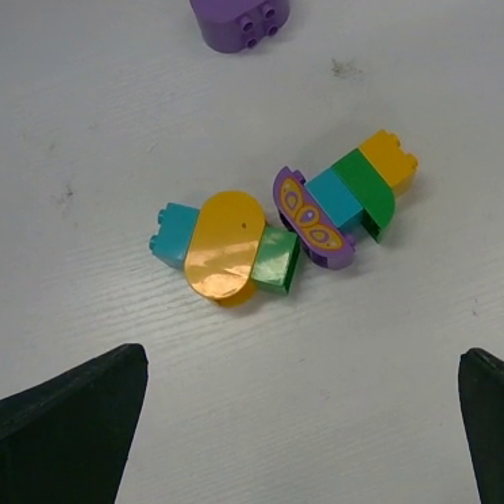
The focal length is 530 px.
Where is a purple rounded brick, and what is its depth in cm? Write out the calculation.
Pixel: (239, 2)
Endpoints: (193, 8), (289, 8)
Size in pixels = 289 - 193 = 96 px
True size ≈ 6.0 cm
Distance from the camera = focal length × true size / size in pixels = 530 × 6.0 / 96 = 33.1 cm
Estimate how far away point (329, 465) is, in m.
0.303
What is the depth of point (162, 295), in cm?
32.1
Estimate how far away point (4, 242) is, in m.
0.329
